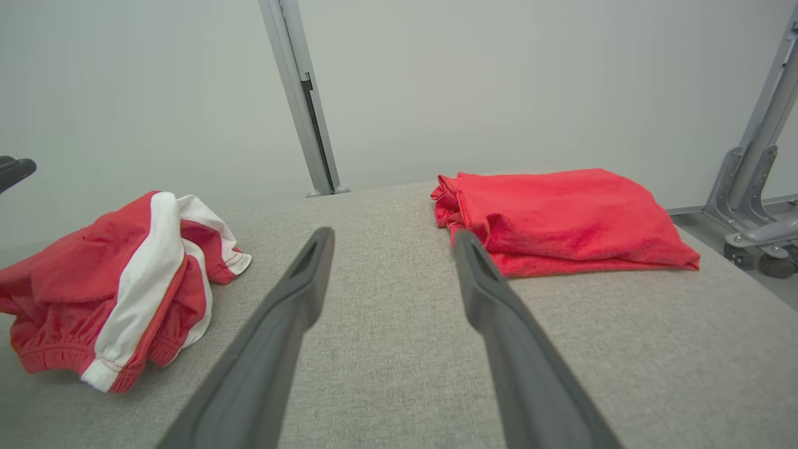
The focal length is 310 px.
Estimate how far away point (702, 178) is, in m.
0.76
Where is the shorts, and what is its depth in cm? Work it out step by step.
Location: (93, 275)
Edges: (91, 224), (165, 365)
Apparent size = sqrt((165 - 91)**2 + (365 - 224)**2) = 159 px
True size ~ 11.3 cm
Depth = focal length * true size / apparent size = 310 * 11.3 / 159 = 22.0 cm
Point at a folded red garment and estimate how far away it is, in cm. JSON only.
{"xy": [561, 212], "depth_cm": 27.1}
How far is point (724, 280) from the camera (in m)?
0.23
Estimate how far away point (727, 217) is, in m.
0.71
